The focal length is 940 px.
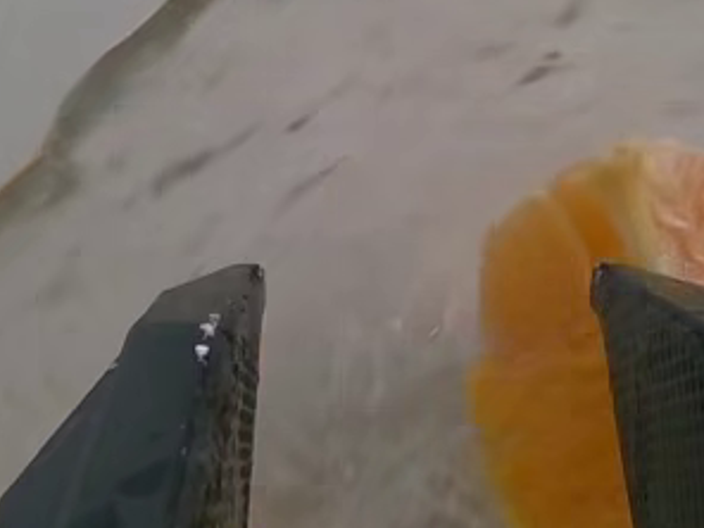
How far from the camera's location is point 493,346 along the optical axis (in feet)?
0.444

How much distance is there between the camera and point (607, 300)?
0.108 metres

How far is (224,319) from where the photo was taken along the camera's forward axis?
83 mm

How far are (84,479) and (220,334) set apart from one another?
18 millimetres

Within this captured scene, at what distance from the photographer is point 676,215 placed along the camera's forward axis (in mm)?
121

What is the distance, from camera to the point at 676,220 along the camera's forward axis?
0.396ft

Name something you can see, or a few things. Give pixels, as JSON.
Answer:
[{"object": "orange segments", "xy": [555, 405]}, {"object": "shallow clear bowl", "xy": [58, 160]}]

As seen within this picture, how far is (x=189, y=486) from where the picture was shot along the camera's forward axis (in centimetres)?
6.7

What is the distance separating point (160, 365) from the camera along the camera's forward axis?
0.076m

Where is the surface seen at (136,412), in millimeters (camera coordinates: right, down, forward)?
(-16, 11, 72)

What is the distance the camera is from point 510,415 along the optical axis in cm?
12.8

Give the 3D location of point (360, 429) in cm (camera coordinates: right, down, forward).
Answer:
(0.1, 2.4, 13.8)
